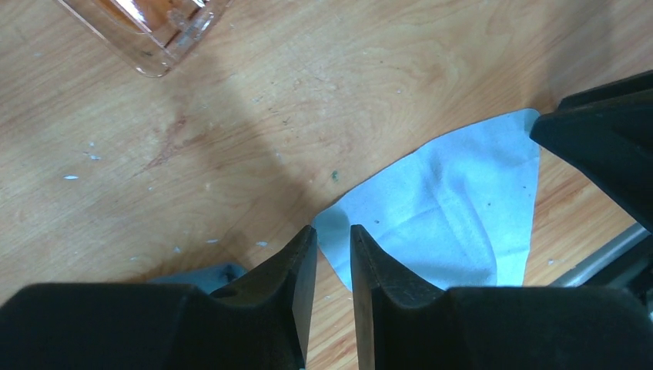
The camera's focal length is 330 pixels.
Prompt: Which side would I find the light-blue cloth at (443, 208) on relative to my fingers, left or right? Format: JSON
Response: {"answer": "right"}

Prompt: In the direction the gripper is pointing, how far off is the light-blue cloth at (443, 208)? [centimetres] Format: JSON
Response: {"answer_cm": 2.0}

